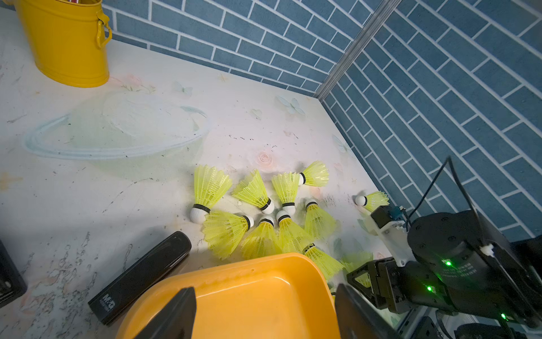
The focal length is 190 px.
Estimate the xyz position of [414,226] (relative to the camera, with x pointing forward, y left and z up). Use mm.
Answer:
(239, -179, -67)

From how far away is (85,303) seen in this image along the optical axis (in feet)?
0.597

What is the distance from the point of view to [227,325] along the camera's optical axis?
0.231 m

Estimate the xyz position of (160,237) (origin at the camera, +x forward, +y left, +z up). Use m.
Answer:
(0.249, 0.151, -0.087)

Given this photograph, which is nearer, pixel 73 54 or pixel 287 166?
pixel 73 54

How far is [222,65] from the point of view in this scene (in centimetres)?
57.2

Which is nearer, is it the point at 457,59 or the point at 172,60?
the point at 172,60

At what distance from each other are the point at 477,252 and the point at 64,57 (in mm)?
564

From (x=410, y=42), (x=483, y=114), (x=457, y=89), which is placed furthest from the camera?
(x=410, y=42)

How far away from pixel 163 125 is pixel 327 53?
0.608 metres

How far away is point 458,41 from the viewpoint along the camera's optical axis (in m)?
0.528

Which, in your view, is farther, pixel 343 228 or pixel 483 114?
pixel 483 114

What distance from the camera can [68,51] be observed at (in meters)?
0.277

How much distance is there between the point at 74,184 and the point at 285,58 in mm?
618

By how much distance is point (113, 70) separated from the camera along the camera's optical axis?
366 millimetres

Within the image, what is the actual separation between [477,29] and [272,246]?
27.46 inches

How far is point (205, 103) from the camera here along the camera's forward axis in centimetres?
44.8

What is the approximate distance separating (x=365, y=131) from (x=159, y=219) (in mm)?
712

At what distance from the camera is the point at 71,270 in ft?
0.623

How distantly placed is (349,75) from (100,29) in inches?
28.46

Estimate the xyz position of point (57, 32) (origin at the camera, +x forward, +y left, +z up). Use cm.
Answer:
(25.8, 28.8, 17.3)

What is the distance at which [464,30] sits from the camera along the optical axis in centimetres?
52.1

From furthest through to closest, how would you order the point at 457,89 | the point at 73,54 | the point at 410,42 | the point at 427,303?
the point at 410,42 → the point at 457,89 → the point at 73,54 → the point at 427,303
